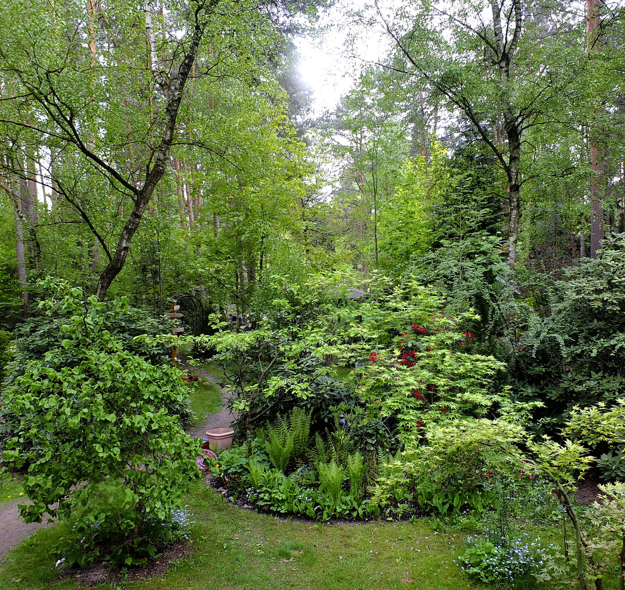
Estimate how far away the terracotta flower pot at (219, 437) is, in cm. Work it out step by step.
Edge pixels: (205, 433), (233, 433)
Real size ≈ 39.5 cm
Apparent size = 233 - 205 = 28 px
Focal length ≈ 350 px
Depth = focal length * real size / apparent size = 350 * 39.5 / 28 = 493.8 cm
